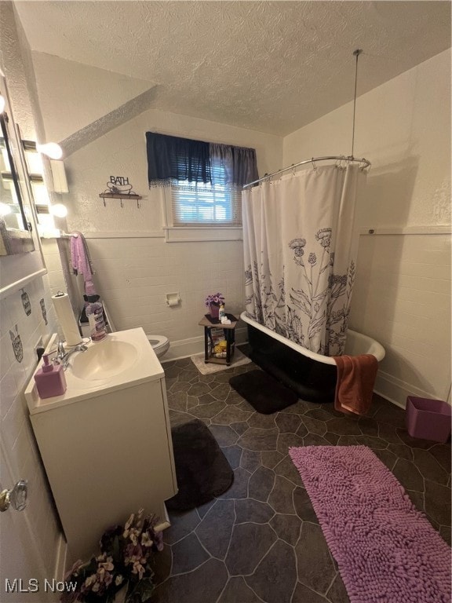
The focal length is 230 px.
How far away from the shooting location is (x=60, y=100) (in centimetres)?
168

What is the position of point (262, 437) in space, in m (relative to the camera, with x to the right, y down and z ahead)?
(0.27, 0.99, 1.70)

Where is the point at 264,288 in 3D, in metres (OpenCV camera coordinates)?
(0.40, -0.14, 2.45)

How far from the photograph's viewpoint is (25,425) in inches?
33.9

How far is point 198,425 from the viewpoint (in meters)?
1.81

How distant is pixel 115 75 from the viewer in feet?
5.79

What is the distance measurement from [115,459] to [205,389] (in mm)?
1248

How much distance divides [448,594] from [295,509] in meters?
0.62

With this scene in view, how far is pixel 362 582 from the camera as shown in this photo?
988 millimetres

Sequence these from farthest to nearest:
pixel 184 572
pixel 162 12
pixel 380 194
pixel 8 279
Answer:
1. pixel 380 194
2. pixel 162 12
3. pixel 184 572
4. pixel 8 279

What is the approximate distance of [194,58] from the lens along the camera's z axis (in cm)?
159

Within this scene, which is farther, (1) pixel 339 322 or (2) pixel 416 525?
(1) pixel 339 322

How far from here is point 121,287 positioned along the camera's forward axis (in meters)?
2.43

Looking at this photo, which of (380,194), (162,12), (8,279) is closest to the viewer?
(8,279)

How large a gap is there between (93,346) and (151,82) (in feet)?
6.75

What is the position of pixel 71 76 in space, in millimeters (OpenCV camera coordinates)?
(-1105, -1602, 1659)

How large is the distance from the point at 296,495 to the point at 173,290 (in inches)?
81.7

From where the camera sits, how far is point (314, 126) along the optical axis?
2.45m

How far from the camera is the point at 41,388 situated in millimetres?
872

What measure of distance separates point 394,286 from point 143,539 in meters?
2.33

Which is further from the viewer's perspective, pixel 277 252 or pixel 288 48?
pixel 277 252

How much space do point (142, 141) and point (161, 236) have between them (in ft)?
2.91

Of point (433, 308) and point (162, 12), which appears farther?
point (433, 308)
